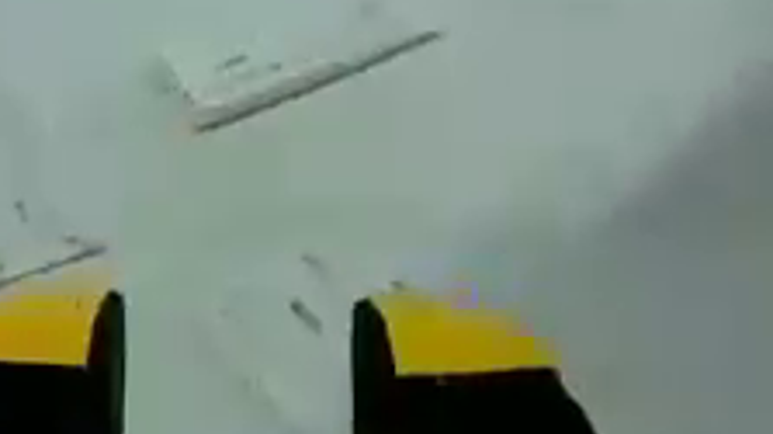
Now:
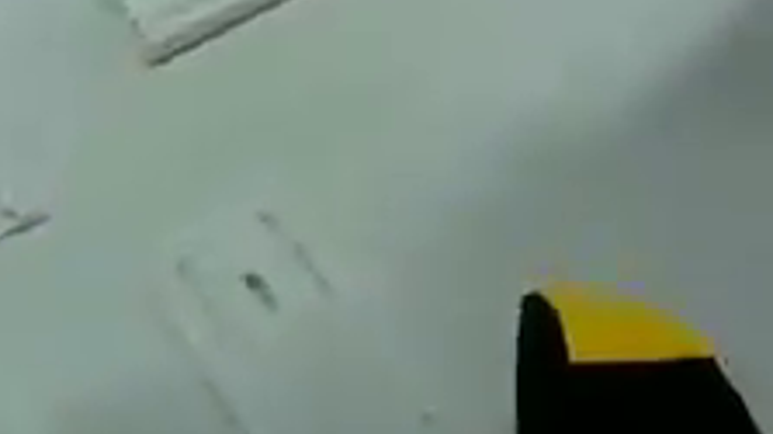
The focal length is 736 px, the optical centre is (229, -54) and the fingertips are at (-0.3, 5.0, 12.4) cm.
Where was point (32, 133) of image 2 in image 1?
[92, 182]
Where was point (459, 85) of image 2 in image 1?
[467, 164]
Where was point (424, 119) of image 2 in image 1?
[438, 190]
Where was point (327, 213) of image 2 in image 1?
[358, 266]
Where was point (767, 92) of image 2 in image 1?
[744, 195]
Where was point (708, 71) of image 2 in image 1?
[690, 172]
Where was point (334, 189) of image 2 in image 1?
[362, 248]
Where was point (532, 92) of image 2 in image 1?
[531, 173]
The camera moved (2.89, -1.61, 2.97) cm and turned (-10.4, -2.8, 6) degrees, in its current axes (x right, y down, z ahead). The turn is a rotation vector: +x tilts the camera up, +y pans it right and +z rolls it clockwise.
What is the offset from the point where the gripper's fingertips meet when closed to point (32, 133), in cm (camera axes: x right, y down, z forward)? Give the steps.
Match in image 1: (92, 182)
Lens distortion: small
Without the rotation = (92, 182) rotated by (10.4, 2.8, -6) degrees = (151, 51)
Parallax in x = 151 - 32 = 119 px
Pixels from centre = 151 - 229 = -78 px
Depth = (focal length * move right - pixels from centre * move ahead) / parallax = (736 * 2.89 - (-78) * 2.97) / 119 = (2127.04 - (-231.66)) / 119 = 2358.7 / 119 = 19.8 cm
Right of the camera ~ -5.6 cm
Down from the camera ~ 5.3 cm
Offset = (right, down, depth) - fingertips = (-5.6, 5.3, 19.8) - (-0.3, 5.0, 12.4) = (-5.3, 0.3, 7.4) cm
Would the fingertips close on that exact spot? no
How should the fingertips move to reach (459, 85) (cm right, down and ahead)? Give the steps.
Match in image 1: (467, 164)
Lens distortion: too large to triangulate
Depth by eye ~ 18.8 cm
Right of the camera ~ 6.1 cm
Down from the camera ~ 3.7 cm
Offset = (right, down, depth) - fingertips = (6.1, 3.7, 18.8) - (-0.3, 5.0, 12.4) = (6.4, -1.3, 6.4) cm
Would the fingertips close on that exact spot? no
